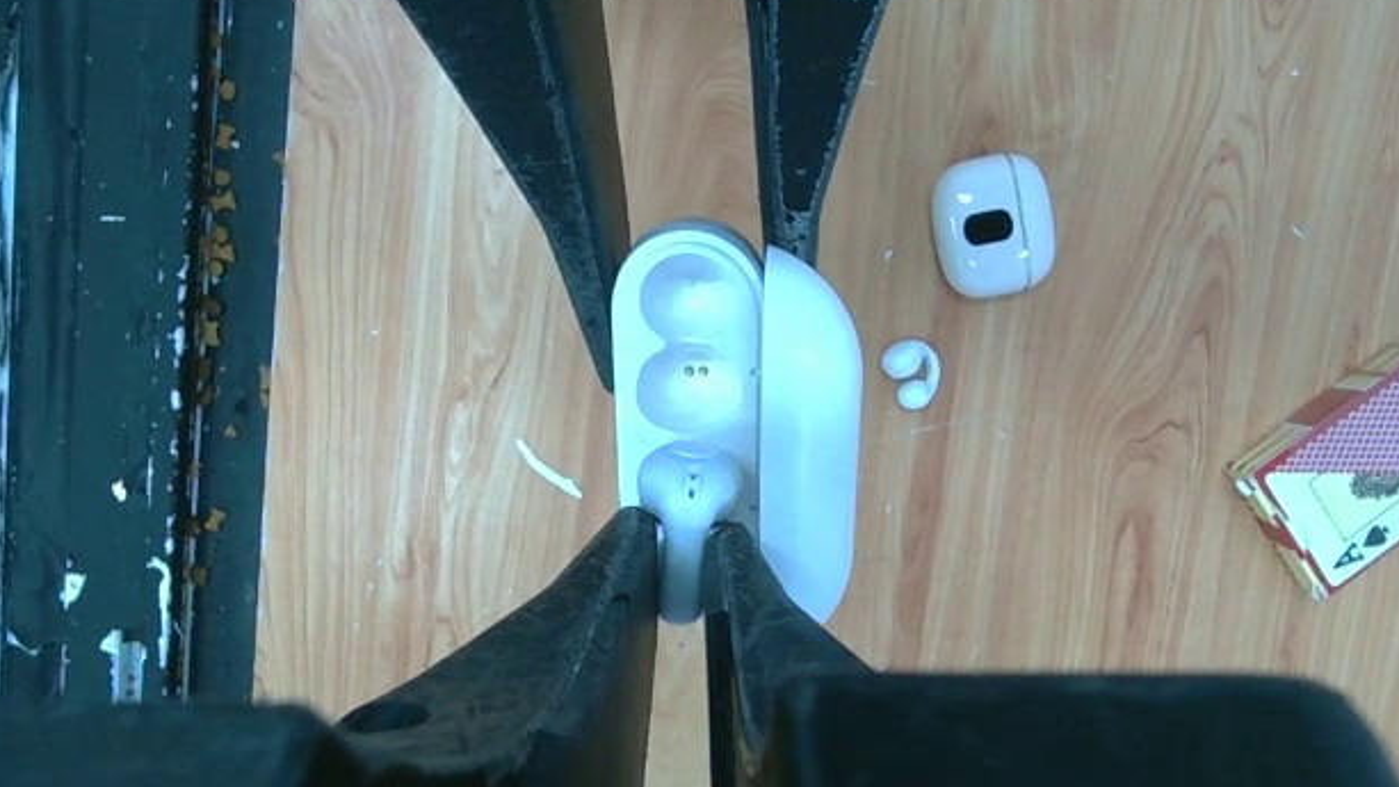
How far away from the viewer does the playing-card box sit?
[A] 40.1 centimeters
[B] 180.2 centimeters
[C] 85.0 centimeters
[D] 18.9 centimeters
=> A
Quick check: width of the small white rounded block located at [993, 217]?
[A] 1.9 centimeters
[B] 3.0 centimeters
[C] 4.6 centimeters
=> C
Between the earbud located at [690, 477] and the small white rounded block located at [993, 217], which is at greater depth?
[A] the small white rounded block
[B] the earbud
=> A
